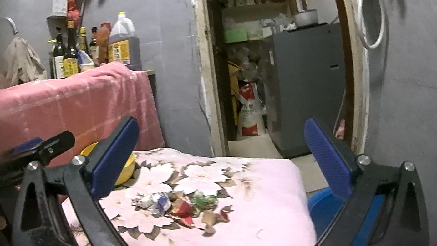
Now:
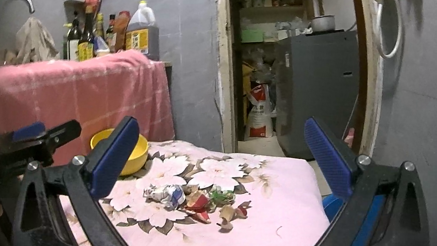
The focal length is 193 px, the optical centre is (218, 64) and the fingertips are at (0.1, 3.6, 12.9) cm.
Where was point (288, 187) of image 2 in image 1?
[270, 189]
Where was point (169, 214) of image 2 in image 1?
[156, 221]
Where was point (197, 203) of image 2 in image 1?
[181, 209]
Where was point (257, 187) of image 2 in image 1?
[239, 191]
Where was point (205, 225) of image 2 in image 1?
[189, 230]
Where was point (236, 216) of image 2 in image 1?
[218, 220]
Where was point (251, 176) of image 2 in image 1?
[233, 180]
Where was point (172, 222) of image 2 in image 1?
[159, 228]
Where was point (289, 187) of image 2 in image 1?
[271, 189]
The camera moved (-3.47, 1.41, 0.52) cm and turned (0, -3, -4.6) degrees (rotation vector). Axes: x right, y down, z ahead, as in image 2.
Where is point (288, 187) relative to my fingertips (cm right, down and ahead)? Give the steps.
Same point in image 1: (270, 189)
Lens distortion: too large to triangulate
Depth ≈ 27.7 cm
Right of the camera ≈ 12.4 cm
Down from the camera ≈ 22.0 cm
From the fingertips = (right, down, depth) − fingertips = (12.4, 22.0, 27.7) − (0.1, 3.6, 12.9) = (12.3, 18.4, 14.8) cm
If I closed now, would that point be between the fingertips? no
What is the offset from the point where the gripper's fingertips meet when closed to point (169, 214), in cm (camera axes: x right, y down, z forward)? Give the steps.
Same point in image 1: (156, 221)
Lens distortion: too large to triangulate
Depth ≈ 23.7 cm
Right of the camera ≈ -8.1 cm
Down from the camera ≈ 24.7 cm
From the fingertips = (right, down, depth) − fingertips = (-8.1, 24.7, 23.7) − (0.1, 3.6, 12.9) = (-8.2, 21.1, 10.8) cm
If I closed now, would that point be between the fingertips? no
